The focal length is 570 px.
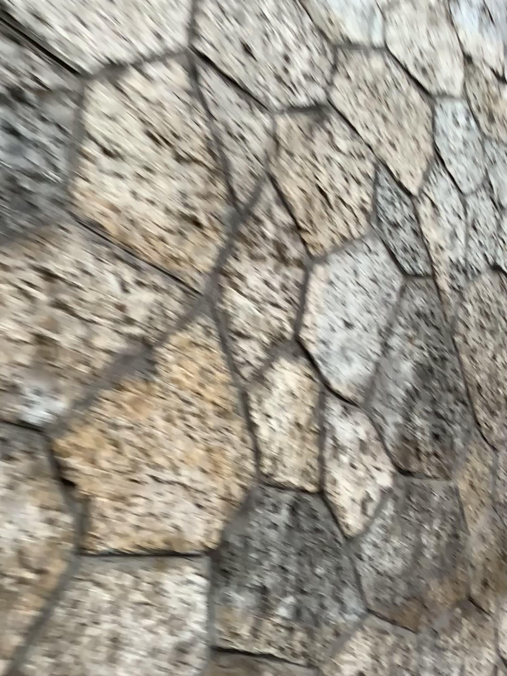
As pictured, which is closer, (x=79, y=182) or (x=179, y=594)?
(x=79, y=182)

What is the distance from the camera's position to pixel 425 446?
1685 millimetres

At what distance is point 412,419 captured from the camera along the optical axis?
1651 millimetres

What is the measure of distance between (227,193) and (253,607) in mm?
912

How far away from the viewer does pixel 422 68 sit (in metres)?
1.81

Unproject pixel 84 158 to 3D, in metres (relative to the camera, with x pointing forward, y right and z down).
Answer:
(1.04, -0.31, -0.32)

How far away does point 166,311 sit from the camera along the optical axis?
3.72 feet

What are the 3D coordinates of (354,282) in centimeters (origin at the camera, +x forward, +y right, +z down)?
(151, 27, -13)

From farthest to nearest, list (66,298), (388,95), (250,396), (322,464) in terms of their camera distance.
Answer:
(388,95) → (322,464) → (250,396) → (66,298)

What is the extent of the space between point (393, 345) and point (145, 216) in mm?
838

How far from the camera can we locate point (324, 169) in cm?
147

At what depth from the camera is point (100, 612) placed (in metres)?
1.01

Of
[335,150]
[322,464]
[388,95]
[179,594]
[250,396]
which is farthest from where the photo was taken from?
[388,95]

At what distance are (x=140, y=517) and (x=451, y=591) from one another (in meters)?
1.14

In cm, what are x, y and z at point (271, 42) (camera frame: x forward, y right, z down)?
(137, 5, -70)

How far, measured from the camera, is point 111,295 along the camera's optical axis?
106cm

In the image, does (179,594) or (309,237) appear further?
(309,237)

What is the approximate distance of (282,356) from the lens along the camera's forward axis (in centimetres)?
133

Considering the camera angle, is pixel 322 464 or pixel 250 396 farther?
pixel 322 464

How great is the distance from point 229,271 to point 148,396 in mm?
332

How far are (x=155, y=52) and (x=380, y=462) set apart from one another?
1139mm

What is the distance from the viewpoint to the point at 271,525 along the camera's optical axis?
128 cm

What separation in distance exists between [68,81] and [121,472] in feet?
2.38
